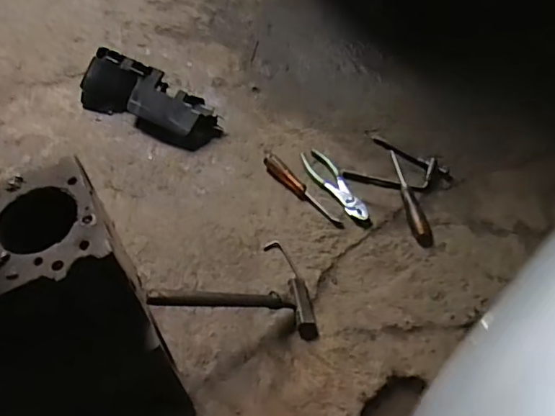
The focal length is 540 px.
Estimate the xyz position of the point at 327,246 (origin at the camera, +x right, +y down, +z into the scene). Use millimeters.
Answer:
(88, 67, 949)

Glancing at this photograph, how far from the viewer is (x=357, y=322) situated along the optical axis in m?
0.859

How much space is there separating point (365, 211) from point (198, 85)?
1.728ft

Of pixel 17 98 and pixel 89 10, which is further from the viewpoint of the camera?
pixel 89 10

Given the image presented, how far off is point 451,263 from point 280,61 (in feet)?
2.145

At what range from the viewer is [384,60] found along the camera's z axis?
4.218 feet

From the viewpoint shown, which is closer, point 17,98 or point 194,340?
point 194,340

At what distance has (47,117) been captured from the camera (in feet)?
3.939

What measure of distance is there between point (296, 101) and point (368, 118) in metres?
0.165

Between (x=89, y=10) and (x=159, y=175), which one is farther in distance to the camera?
(x=89, y=10)

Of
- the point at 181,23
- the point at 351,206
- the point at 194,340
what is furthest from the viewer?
the point at 181,23

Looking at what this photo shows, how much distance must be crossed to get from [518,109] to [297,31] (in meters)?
0.578

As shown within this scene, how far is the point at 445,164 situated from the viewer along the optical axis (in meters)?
1.063

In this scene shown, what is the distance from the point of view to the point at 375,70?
1.269 metres

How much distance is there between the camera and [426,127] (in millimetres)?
1134

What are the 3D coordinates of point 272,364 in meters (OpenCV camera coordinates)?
(-0.008, 0.237, 0.819)

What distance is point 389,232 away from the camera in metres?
0.965

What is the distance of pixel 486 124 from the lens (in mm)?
1105

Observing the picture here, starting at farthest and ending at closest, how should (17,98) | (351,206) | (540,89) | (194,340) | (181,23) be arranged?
(181,23)
(17,98)
(540,89)
(351,206)
(194,340)

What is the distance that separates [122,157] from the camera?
3.661ft

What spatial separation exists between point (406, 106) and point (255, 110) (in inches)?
12.96

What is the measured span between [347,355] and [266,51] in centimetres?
80.4

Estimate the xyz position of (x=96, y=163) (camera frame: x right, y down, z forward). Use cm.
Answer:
(-36.6, -9.0, 110.1)
